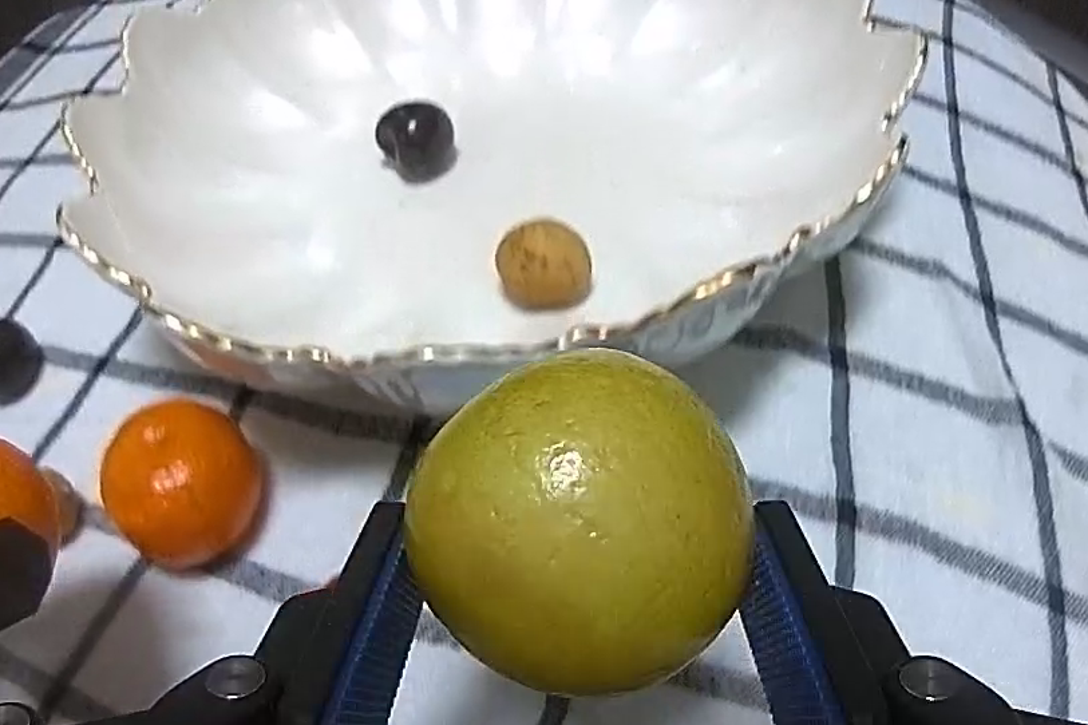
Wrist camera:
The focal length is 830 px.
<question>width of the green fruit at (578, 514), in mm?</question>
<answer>43 millimeters wide.</answer>
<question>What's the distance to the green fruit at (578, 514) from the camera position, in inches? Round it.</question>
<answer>Roughly 4 inches from the viewpoint.</answer>
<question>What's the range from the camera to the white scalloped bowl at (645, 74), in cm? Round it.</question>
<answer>Its depth is about 33 centimeters.</answer>
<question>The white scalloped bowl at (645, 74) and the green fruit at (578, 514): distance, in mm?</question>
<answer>Roughly 265 millimeters.</answer>
